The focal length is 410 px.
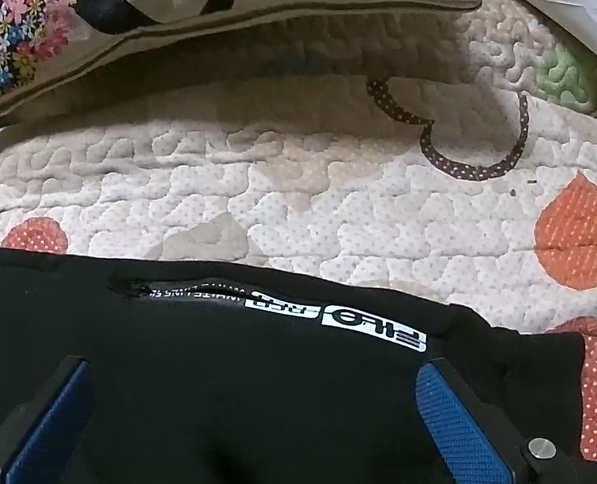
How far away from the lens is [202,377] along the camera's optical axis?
0.15 m

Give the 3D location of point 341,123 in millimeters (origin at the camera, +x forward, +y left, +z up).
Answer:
(251, -28, 74)

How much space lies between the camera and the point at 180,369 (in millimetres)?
154

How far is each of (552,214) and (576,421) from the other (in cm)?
12.7

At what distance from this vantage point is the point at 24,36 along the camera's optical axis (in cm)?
19.0

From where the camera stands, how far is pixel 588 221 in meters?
0.21

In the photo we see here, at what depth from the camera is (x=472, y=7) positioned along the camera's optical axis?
0.17m

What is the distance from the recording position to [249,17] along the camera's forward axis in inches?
7.75

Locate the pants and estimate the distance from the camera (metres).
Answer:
[229,418], 0.143 metres

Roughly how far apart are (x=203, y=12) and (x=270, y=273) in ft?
0.47

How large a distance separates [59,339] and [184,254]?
0.08 m

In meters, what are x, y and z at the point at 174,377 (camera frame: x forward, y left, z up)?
(0.153, 0.049, -0.055)

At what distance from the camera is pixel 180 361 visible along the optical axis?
15.7 centimetres

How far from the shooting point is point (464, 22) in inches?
11.47

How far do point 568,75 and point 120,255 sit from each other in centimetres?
37.6

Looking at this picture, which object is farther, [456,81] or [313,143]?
[456,81]

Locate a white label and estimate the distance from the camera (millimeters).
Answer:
[349, 318], 163 millimeters

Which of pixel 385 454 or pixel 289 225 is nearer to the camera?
pixel 385 454

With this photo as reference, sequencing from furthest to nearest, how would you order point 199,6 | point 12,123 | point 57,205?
point 12,123
point 57,205
point 199,6
